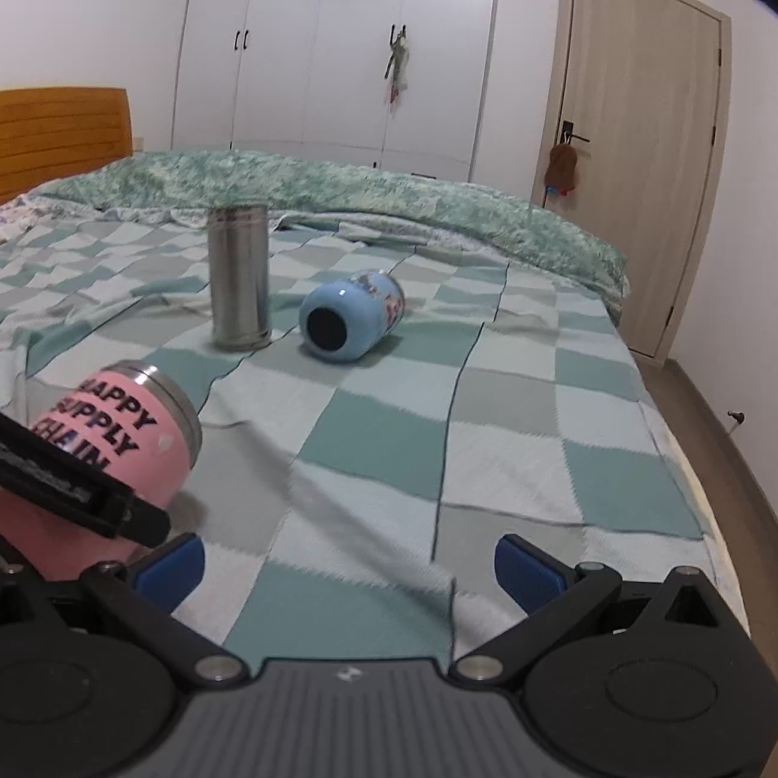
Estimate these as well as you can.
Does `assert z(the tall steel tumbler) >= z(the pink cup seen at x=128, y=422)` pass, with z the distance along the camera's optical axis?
Yes.
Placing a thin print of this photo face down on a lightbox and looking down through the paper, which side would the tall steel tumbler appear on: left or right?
Right.
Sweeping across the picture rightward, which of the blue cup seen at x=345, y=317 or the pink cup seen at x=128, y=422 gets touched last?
The blue cup.
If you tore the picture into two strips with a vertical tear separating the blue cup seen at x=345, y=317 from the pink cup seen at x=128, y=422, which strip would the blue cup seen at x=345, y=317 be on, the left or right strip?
Right.
